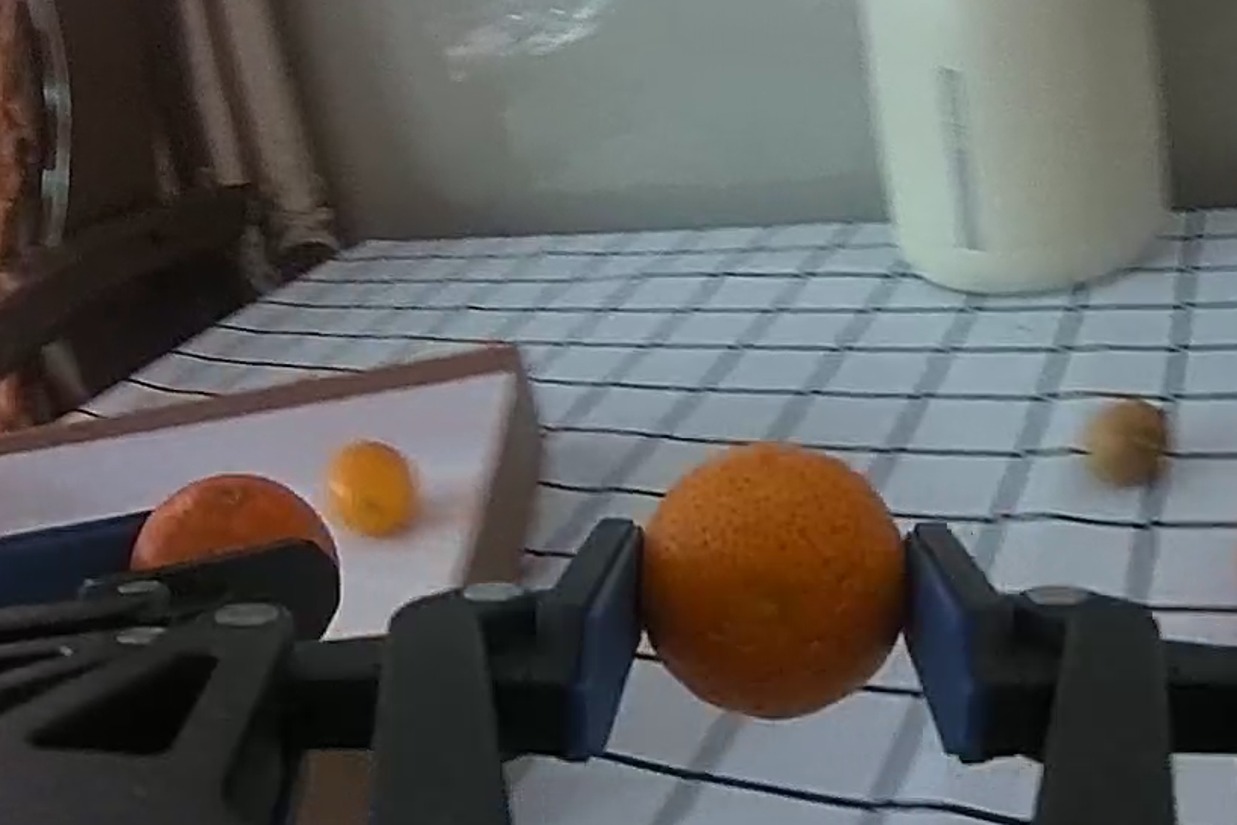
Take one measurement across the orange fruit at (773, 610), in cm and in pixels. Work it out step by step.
Real span ≈ 3.3 cm
Opposite edges: (773, 444), (773, 718)
Apparent span = 718 - 444 = 274 px
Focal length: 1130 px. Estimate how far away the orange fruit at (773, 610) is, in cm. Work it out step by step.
Depth = focal length · real span / apparent span = 1130 · 3.3 / 274 = 13.6 cm
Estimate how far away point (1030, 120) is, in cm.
45.9
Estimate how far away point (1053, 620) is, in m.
0.097
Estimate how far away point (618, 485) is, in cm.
39.8
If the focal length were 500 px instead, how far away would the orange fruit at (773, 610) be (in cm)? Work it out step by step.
Depth = focal length · real span / apparent span = 500 · 3.3 / 274 = 6.0 cm
